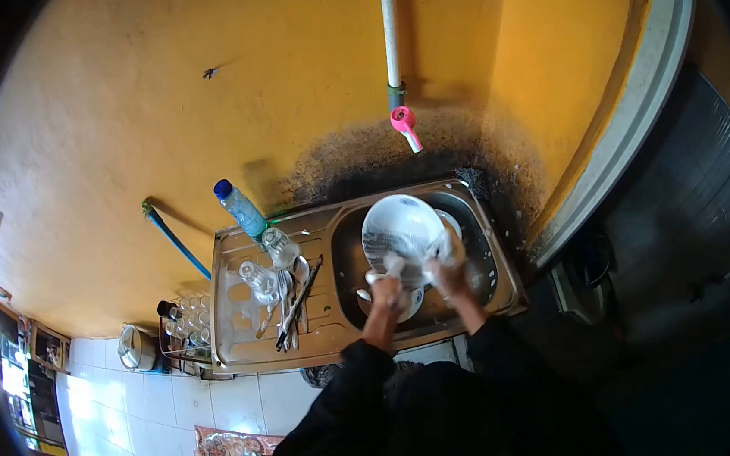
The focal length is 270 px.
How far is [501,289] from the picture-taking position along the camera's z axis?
1.660ft

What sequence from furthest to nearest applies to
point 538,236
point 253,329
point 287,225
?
point 287,225, point 253,329, point 538,236

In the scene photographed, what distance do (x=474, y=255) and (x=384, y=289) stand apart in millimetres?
313

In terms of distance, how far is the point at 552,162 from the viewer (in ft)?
1.112

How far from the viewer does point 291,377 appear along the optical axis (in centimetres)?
122.8

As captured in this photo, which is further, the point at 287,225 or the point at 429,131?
the point at 287,225

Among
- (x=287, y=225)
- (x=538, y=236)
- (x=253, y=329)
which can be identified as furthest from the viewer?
(x=287, y=225)

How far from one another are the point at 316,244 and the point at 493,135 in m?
0.489

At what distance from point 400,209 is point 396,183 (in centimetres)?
21.2

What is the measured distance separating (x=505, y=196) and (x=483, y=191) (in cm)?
8.5

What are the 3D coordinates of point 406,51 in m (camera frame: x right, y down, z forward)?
(0.068, -0.313, 0.391)

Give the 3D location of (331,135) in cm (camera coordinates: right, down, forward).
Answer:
(-7.0, -19.0, 52.3)

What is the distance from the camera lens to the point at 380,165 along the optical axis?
621mm

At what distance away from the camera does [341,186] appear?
0.676 metres

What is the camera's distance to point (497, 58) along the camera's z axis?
397mm

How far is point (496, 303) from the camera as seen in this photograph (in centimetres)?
49.0

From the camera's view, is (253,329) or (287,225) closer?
(253,329)

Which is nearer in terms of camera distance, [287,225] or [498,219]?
[498,219]

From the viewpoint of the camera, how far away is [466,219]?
2.129 ft

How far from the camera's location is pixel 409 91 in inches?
18.29

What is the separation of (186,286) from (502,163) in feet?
3.787

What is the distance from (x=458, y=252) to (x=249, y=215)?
45.7 cm

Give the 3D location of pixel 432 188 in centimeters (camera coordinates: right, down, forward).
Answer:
(18.0, -10.6, 69.5)
